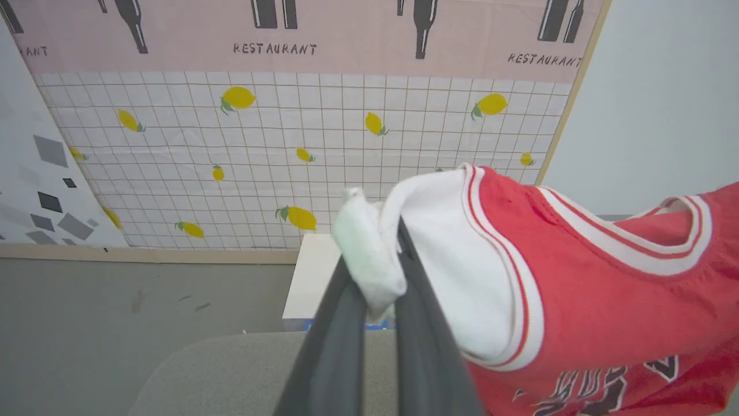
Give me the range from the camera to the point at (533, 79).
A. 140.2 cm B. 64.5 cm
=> B.
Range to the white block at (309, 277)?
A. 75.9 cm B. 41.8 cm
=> A.
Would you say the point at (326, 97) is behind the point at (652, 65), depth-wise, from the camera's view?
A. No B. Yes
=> A.
